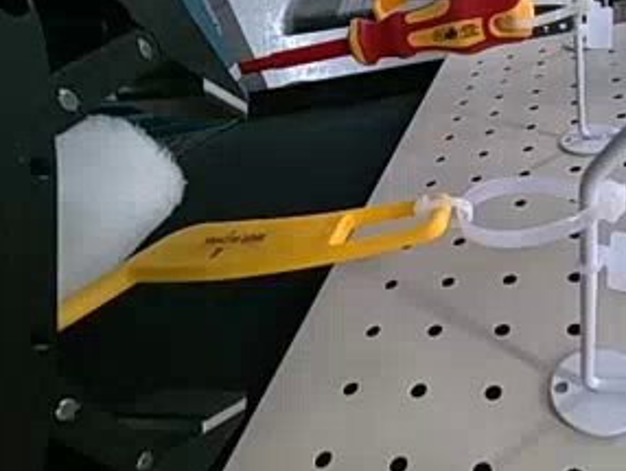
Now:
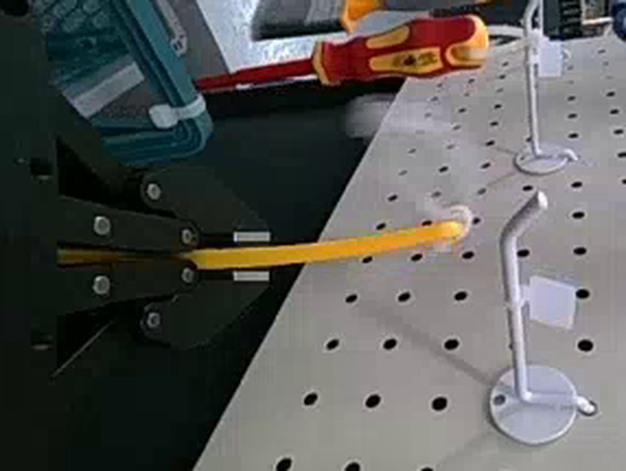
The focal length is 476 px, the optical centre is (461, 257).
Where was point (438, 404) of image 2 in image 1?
[492, 393]
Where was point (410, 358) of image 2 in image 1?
[457, 345]
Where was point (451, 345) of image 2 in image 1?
[502, 330]
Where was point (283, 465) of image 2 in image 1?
[322, 459]
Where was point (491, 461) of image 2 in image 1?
[555, 455]
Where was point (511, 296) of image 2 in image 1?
[587, 258]
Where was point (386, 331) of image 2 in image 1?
[430, 318]
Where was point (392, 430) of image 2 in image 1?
[442, 421]
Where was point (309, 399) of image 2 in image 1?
[349, 389]
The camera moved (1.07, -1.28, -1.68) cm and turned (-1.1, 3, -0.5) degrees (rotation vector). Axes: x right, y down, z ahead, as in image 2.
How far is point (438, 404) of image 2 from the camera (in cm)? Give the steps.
In image 1: (492, 393)
Lens distortion: small
With the camera's turn undone = (492, 393) rotated by (1.1, -3, 0.5) degrees = (466, 383)
Parallax in x = 466 - 438 = 28 px
Pixels from centre = 466 - 461 = 5 px
Depth = (focal length * move right - pixels from centre * move ahead) / parallax = (476 * 1.07 - 5 * (-1.68)) / 28 = (509.32 - (-8.4)) / 28 = 517.72 / 28 = 18.5 cm
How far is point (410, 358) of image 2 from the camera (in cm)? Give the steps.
In image 1: (457, 345)
Lens distortion: small
With the camera's turn undone = (457, 345) rotated by (1.1, -3, 0.5) degrees = (431, 336)
Parallax in y = 336 - 358 = -22 px
Pixels from centre = 336 - 257 = 79 px
Depth = (focal length * move down - pixels from centre * move ahead) / parallax = (476 * (-1.28) - 79 * (-1.68)) / (-22) = (-609.28 - (-132.72)) / (-22) = -476.56 / (-22) = 21.7 cm
